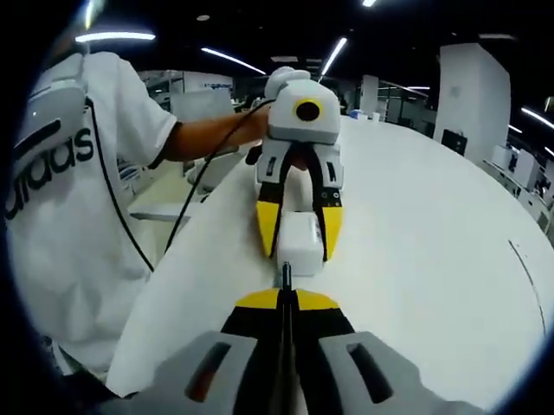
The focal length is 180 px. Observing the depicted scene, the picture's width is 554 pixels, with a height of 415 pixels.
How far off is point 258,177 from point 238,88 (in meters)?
7.182

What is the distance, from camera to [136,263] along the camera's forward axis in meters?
0.237

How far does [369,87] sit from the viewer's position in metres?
4.808

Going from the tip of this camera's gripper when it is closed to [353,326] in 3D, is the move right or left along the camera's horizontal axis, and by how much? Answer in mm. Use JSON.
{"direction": "right", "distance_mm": 40}

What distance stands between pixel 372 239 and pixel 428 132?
402.7 cm

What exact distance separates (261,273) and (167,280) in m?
0.096

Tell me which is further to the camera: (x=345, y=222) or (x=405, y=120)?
(x=405, y=120)

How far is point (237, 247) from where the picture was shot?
0.598 feet

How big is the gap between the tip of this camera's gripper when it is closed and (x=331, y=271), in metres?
0.042

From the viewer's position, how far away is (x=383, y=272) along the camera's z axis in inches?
5.97

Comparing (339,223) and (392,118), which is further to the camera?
(392,118)

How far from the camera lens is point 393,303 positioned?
123 millimetres

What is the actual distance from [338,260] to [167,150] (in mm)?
340

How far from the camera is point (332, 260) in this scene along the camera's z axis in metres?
0.168

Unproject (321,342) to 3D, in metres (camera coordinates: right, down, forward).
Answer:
(0.014, 0.051, 0.056)

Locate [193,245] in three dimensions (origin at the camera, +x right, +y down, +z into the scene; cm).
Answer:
(-10.3, 3.7, 18.2)

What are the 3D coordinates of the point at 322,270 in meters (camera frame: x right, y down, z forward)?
(0.033, 0.054, 0.159)

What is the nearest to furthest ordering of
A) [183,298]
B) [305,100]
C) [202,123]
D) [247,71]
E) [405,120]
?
[183,298]
[305,100]
[202,123]
[405,120]
[247,71]

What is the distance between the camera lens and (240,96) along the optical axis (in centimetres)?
564.2

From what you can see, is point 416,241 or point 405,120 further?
point 405,120

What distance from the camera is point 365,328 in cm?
10.9

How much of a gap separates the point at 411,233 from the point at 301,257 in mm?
159

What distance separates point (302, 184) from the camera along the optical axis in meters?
0.298

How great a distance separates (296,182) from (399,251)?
0.193 metres

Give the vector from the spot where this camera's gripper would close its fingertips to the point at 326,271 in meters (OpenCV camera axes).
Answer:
(0.025, 0.000, 0.030)

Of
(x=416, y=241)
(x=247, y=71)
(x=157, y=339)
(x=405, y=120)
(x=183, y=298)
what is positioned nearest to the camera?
(x=157, y=339)

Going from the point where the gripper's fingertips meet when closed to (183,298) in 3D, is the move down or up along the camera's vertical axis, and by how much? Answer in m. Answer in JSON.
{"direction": "down", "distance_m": 0.021}
